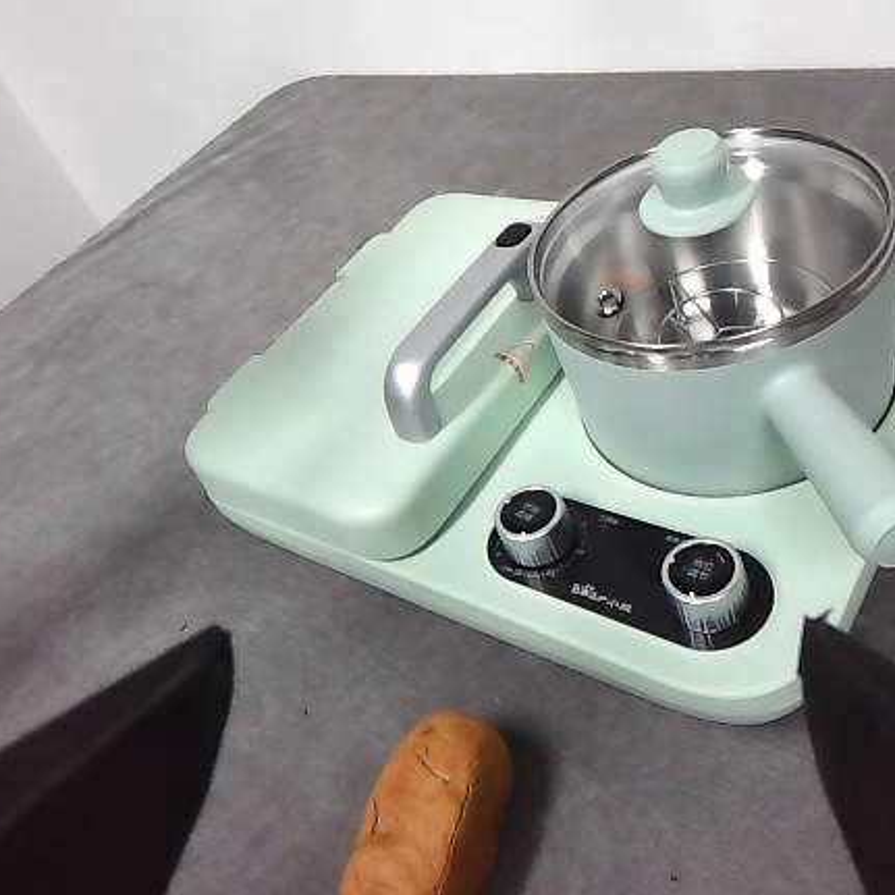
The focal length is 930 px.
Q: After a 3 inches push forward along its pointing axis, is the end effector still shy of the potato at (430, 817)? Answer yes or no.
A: yes
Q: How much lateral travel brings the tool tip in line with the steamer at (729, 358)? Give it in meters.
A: From here, 0.083 meters right.
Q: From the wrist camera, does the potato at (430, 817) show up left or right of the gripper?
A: My answer: left.
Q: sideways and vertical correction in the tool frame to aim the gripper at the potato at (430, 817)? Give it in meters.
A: Go 0.033 meters left and 0.202 meters down.
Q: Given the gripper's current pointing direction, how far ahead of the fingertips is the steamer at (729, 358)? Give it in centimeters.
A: 24.4 centimeters forward.
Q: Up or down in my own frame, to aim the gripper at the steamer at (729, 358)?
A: Go down.
